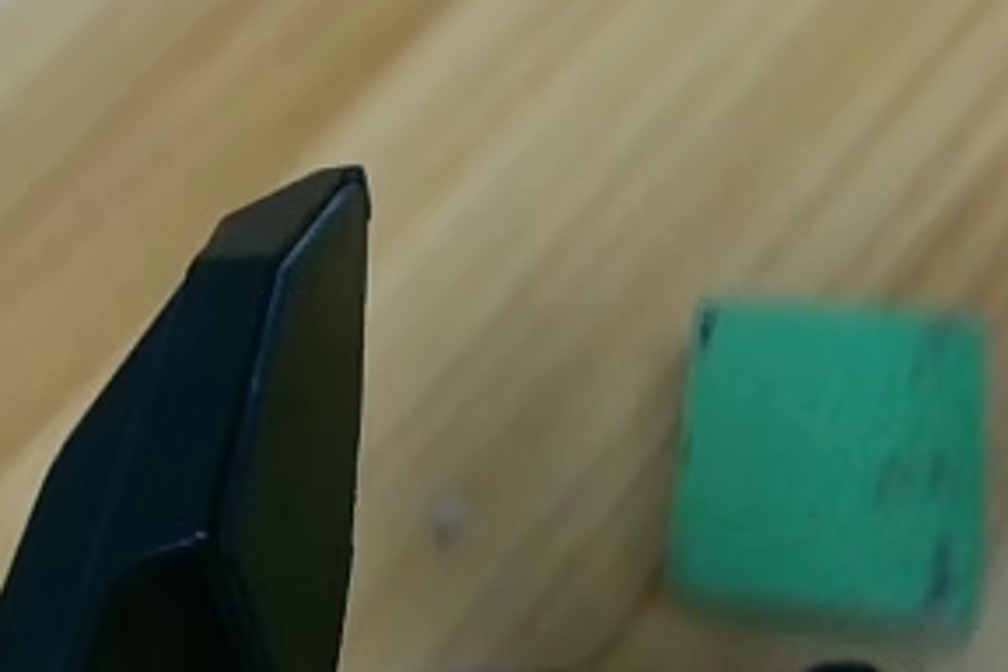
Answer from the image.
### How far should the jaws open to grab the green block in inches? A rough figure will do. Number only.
2

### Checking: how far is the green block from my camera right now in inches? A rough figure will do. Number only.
8

